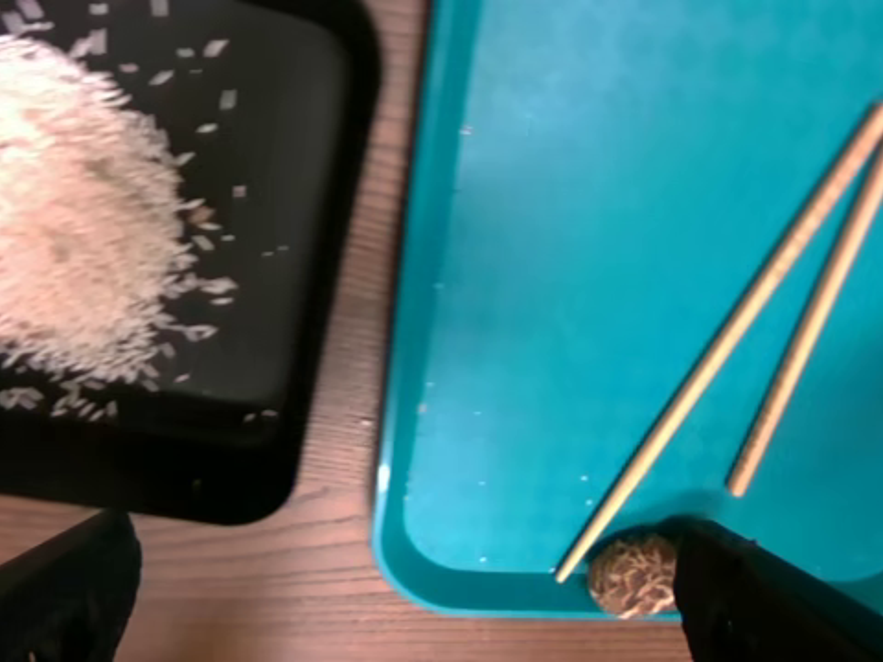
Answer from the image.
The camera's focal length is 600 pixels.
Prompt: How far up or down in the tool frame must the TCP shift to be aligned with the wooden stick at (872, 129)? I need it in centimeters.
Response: Up 4.3 centimeters

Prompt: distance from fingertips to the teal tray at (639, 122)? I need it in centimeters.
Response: 18.5 centimeters

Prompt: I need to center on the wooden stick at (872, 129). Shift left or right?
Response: Right

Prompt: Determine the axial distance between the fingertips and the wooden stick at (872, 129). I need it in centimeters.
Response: 16.2 centimeters

